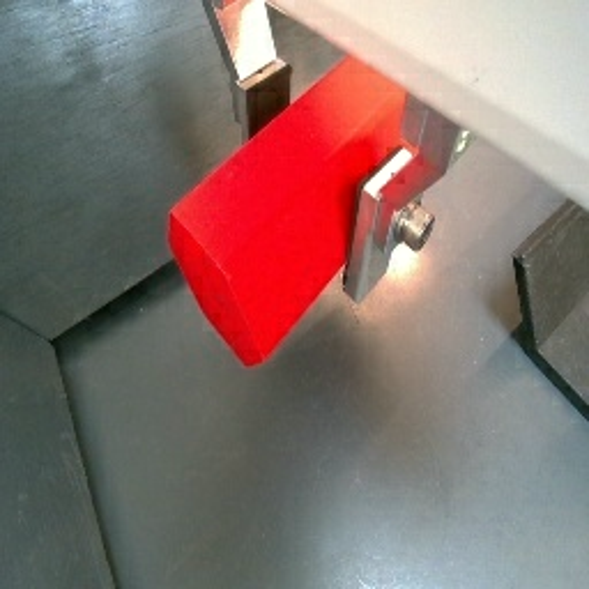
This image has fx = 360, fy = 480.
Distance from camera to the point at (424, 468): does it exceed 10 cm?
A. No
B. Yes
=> B
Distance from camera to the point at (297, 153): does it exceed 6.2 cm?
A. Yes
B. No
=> A
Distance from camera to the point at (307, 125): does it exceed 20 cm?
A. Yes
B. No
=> B
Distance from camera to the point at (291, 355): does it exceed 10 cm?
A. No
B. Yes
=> B
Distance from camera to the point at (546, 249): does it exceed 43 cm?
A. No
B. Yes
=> A
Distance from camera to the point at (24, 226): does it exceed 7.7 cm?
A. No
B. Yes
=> B
